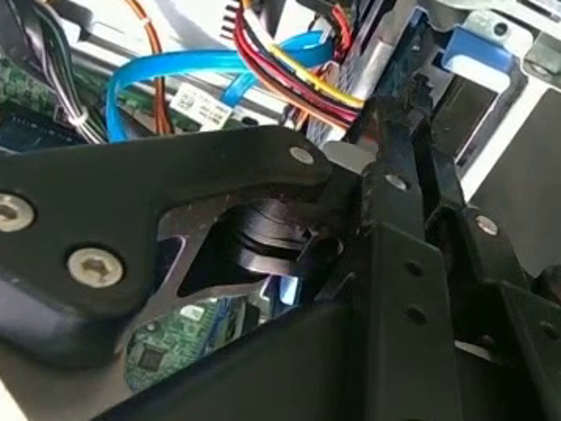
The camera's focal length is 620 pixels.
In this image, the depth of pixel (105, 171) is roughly 9 cm.
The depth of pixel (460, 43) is 14 cm.
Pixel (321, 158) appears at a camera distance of 12 cm.
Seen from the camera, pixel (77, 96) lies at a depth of 25 cm.
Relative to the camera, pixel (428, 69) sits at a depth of 15 cm.
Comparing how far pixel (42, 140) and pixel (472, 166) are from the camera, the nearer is pixel (472, 166).
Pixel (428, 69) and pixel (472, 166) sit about 3 cm from each other.
